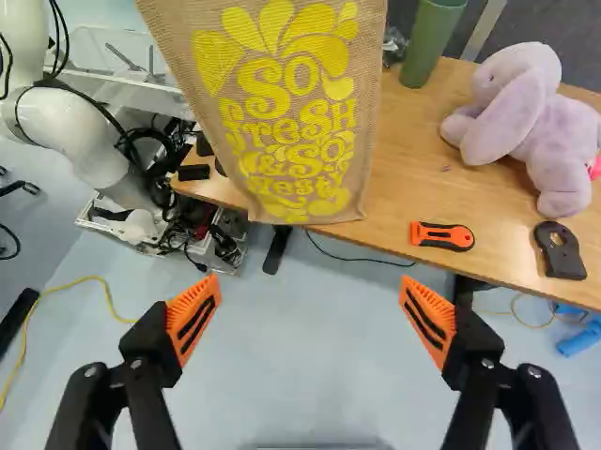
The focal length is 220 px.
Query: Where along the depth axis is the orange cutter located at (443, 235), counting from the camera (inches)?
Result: 15.7 in
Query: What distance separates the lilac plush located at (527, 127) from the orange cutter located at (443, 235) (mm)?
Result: 224 mm
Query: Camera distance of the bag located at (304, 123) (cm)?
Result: 25.4 cm
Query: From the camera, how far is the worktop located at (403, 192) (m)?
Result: 0.451 m
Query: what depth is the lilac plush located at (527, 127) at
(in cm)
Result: 36.3 cm
